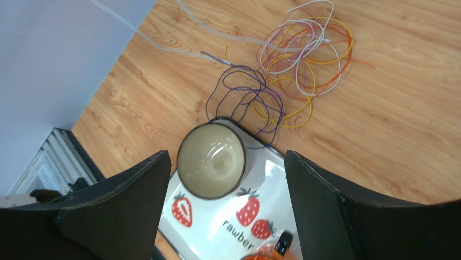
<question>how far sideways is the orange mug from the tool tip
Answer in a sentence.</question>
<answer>The side offset from the fingertips to the orange mug works out to 7.2 cm to the right.</answer>
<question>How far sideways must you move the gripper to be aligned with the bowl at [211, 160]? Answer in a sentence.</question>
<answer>The lateral offset of the bowl from the gripper fingertips is 3.0 cm to the left.</answer>
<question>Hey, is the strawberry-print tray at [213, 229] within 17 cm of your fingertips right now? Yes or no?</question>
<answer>No</answer>
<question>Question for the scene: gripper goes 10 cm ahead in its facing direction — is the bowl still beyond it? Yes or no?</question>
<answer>Yes</answer>
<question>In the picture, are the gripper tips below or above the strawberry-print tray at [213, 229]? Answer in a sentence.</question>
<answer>In the picture, the gripper tips are above the strawberry-print tray at [213, 229].</answer>
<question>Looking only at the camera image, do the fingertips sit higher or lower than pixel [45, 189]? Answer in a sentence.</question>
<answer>In the camera image, the fingertips appear higher than pixel [45, 189].</answer>
